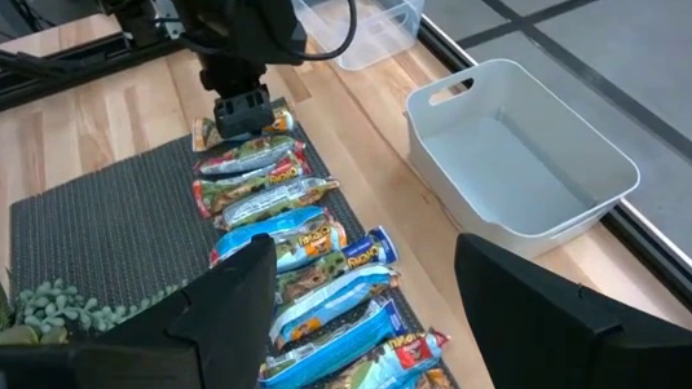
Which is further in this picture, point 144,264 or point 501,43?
point 501,43

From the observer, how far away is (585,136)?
406mm

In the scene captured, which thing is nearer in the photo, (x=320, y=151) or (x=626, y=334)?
(x=626, y=334)

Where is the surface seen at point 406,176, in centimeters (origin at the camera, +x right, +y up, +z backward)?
(6.8, 2.1, -47.9)

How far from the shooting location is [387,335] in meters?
0.366

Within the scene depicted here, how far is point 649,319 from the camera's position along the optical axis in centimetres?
6.7

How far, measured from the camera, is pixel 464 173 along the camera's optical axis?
18.66 inches

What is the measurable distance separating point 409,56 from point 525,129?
20.5 cm

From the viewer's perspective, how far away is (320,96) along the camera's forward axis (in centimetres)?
56.2

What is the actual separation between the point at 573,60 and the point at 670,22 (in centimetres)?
54.7

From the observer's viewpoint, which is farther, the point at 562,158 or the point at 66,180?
the point at 66,180

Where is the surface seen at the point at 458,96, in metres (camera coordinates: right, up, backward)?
(0.127, 0.111, -0.476)

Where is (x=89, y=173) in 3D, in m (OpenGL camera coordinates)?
(-0.319, 0.026, -0.511)

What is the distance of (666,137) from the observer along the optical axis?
1.555m

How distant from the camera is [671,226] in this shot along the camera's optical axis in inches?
53.39

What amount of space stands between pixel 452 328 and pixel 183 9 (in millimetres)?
371

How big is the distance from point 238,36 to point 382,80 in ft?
0.931

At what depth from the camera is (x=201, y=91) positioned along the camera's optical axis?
585 millimetres

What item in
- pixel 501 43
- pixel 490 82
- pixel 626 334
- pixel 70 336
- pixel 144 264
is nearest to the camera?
pixel 626 334

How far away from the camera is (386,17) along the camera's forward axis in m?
0.545

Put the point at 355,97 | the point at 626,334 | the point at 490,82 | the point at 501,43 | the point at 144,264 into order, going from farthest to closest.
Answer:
1. the point at 501,43
2. the point at 355,97
3. the point at 490,82
4. the point at 144,264
5. the point at 626,334

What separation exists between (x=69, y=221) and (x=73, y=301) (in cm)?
14.7

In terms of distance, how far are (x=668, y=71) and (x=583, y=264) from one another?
6.003 ft
